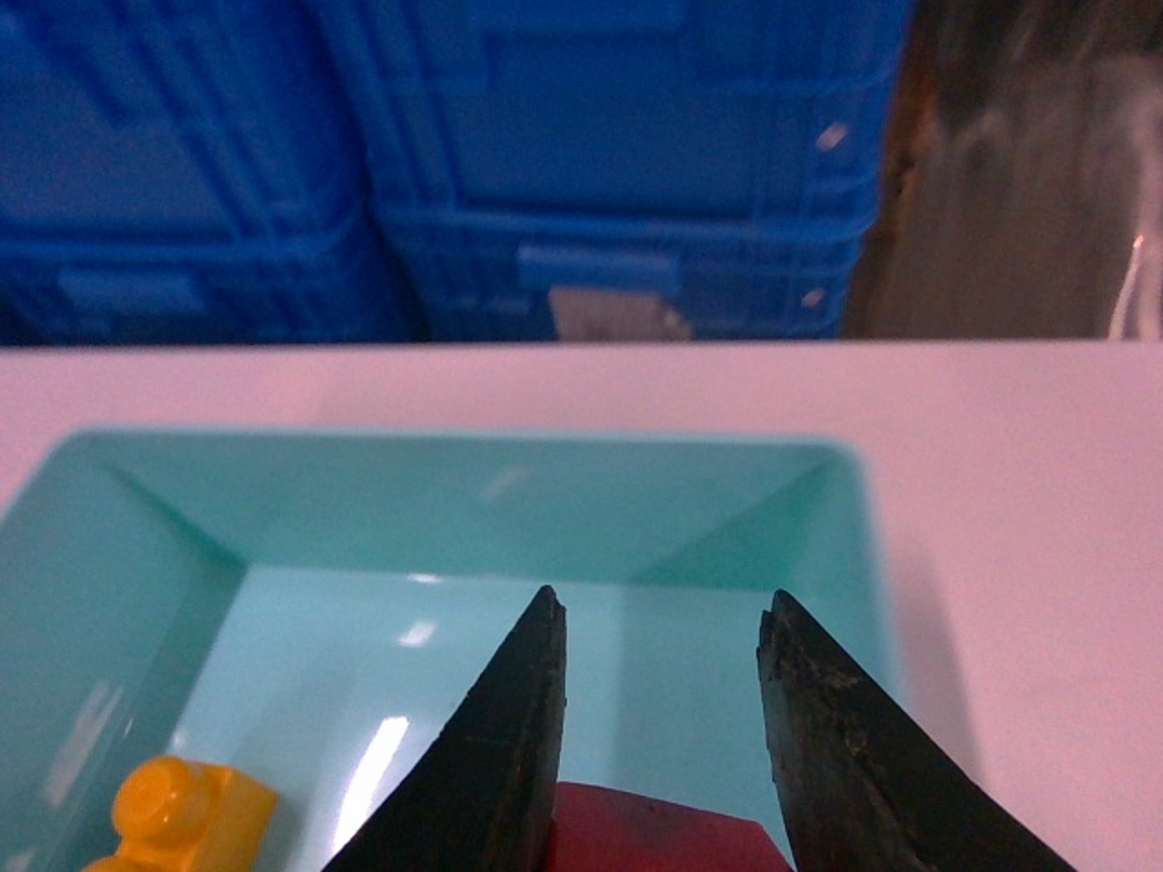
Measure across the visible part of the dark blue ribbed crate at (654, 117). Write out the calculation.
Actual size ~ 29.2 cm
Edge pixels: (358, 117), (884, 117)
Size in pixels = 884 - 358 = 526 px
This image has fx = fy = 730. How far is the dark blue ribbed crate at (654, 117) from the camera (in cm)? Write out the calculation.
Depth = focal length * actual size / size in pixels = 730 * 29.2 / 526 = 40.5 cm
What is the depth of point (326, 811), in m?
0.28
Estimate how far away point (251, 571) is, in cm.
35.7
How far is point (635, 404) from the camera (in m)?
0.41
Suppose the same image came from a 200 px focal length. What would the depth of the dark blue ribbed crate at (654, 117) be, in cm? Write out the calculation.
Depth = focal length * actual size / size in pixels = 200 * 29.2 / 526 = 11.1 cm
